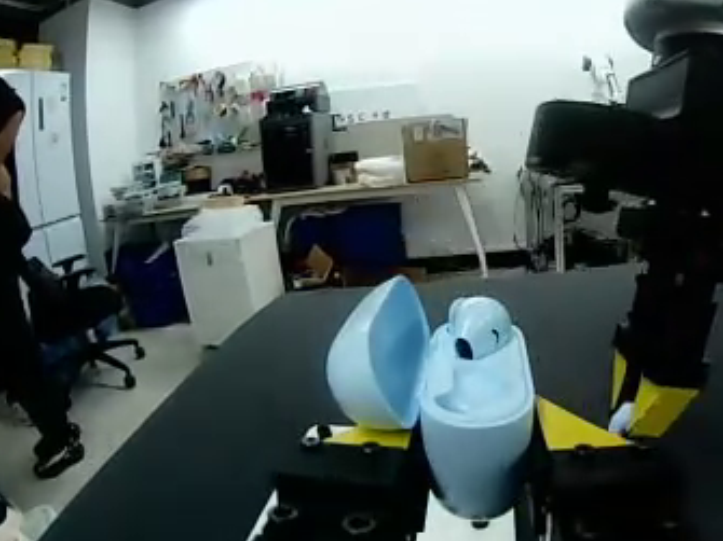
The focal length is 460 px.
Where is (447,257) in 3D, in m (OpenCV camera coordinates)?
(0.598, -0.089, 3.128)

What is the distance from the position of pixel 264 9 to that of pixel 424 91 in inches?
57.29

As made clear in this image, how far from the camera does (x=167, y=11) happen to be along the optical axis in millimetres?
3276

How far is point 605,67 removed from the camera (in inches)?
96.23

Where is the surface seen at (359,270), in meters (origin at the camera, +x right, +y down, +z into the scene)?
(-0.014, 0.000, 2.864)

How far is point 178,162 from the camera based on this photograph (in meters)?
3.48

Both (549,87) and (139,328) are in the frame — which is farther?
(139,328)

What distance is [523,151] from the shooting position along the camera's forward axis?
2.82 meters

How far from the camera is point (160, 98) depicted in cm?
344.2

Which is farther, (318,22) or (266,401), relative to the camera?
(318,22)

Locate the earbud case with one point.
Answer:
(475, 410)

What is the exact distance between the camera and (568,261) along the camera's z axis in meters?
2.59

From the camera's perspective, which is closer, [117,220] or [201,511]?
[201,511]

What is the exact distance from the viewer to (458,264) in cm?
312.9

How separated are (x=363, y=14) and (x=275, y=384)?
308.8cm

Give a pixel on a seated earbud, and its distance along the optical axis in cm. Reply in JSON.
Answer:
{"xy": [480, 326], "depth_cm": 10.5}

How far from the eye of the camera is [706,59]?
0.12m

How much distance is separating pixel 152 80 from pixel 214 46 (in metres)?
0.70

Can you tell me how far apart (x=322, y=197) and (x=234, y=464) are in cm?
242.0
